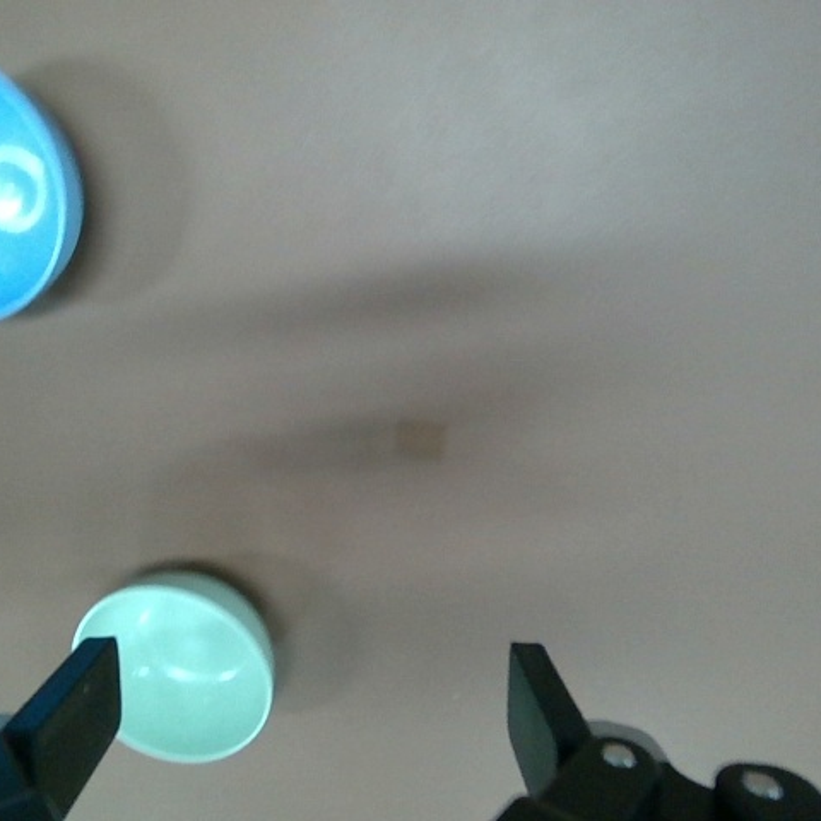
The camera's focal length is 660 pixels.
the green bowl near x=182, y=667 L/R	left
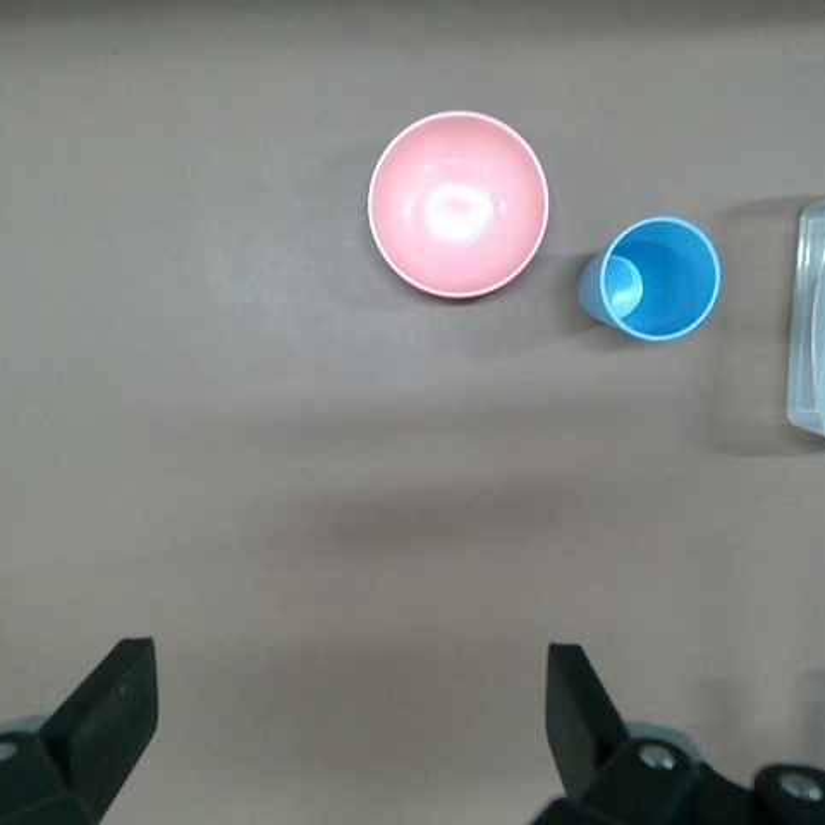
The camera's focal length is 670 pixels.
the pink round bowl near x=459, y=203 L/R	right
